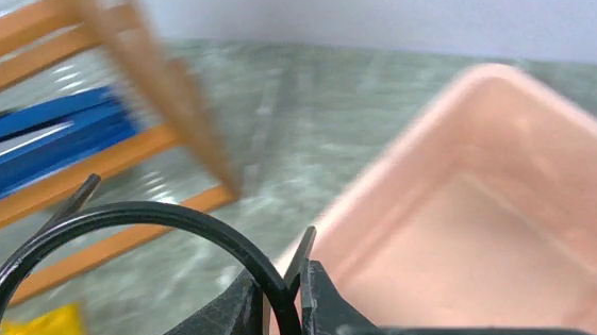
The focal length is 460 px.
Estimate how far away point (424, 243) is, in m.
0.45
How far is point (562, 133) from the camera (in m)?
0.34
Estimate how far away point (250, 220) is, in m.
0.49
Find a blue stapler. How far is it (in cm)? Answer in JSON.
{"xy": [16, 146], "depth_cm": 34.0}
